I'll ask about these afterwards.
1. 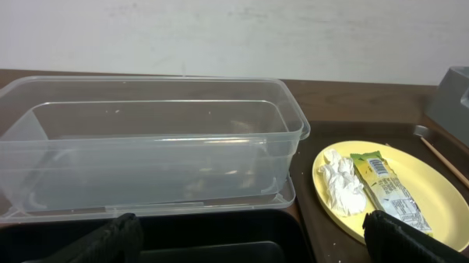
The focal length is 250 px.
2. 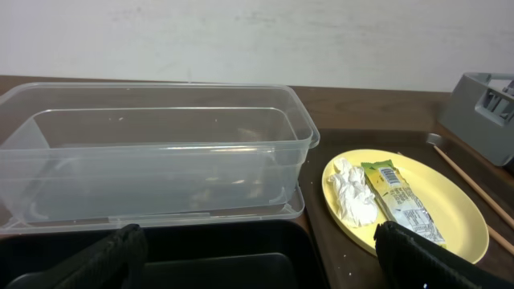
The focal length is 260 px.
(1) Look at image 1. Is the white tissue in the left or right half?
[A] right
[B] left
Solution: A
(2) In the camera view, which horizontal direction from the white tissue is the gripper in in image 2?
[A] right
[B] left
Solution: B
